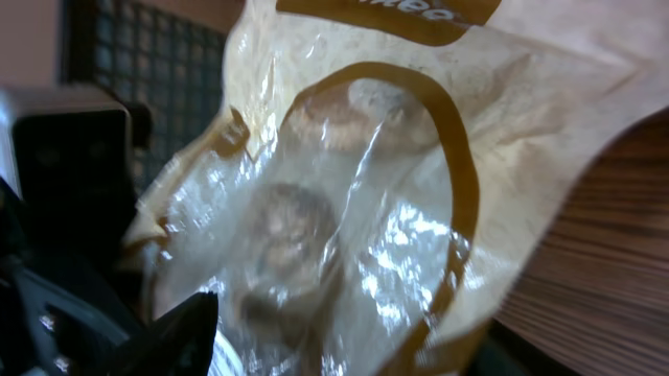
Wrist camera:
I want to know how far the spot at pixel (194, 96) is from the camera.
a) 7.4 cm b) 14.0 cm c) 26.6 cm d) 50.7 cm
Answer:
d) 50.7 cm
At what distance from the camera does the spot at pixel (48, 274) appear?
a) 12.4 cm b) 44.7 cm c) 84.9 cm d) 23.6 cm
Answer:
a) 12.4 cm
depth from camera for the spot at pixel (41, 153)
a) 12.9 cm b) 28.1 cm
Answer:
a) 12.9 cm
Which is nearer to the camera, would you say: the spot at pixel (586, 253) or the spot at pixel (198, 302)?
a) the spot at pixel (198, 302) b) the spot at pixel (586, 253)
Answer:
a) the spot at pixel (198, 302)
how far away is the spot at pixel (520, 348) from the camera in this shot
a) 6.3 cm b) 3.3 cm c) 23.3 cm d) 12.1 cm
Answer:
a) 6.3 cm
